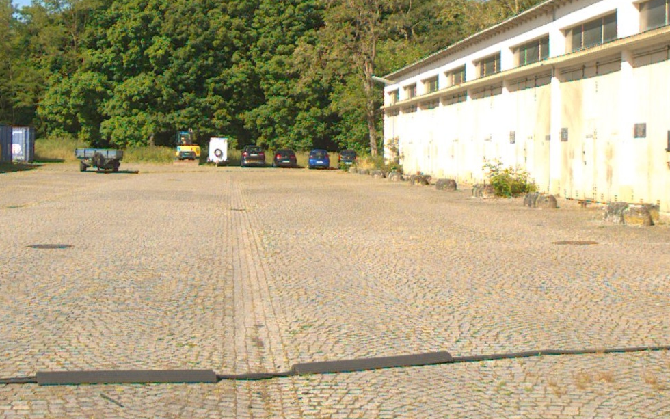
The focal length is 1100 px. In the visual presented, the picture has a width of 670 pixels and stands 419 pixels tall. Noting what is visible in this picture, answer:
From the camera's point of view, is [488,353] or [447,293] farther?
[447,293]

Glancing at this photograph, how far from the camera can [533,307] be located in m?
10.7

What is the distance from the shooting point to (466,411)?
662 centimetres

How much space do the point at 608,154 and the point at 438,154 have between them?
22361mm

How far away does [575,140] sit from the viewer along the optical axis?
106 ft

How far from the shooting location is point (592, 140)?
30770 millimetres

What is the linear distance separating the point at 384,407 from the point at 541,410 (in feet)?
3.06

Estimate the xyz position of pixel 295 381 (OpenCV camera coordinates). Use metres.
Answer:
(-0.27, 1.11, 7.58)

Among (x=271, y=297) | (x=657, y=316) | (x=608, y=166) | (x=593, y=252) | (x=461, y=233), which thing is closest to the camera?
(x=657, y=316)

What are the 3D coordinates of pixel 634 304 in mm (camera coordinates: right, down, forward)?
(2826, 852, 10713)

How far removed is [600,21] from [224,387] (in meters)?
24.7

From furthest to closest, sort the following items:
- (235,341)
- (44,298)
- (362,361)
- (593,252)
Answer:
(593,252), (44,298), (235,341), (362,361)

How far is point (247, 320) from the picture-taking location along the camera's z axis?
10.2 meters

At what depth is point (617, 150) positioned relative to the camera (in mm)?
28799

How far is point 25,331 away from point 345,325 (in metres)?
2.74

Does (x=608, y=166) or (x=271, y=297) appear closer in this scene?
(x=271, y=297)

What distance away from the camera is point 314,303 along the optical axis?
1118 centimetres

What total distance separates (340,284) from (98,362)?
516 centimetres

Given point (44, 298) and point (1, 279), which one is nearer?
point (44, 298)

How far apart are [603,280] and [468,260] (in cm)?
251

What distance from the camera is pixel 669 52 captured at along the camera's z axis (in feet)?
83.3

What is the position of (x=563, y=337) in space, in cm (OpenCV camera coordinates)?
(182, 97, 903)

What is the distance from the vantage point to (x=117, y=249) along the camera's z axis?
16.2 m
